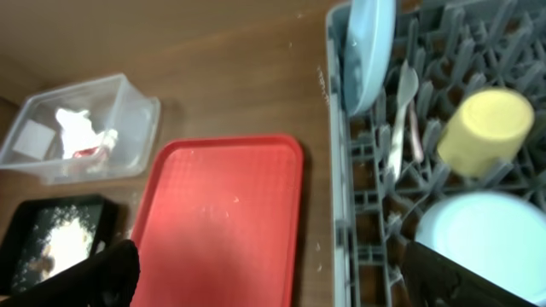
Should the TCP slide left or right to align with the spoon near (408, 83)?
right

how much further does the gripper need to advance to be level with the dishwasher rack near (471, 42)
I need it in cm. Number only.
27.6

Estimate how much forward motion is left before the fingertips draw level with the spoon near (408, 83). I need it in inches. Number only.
12.0

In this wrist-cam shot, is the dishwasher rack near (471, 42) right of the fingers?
Yep

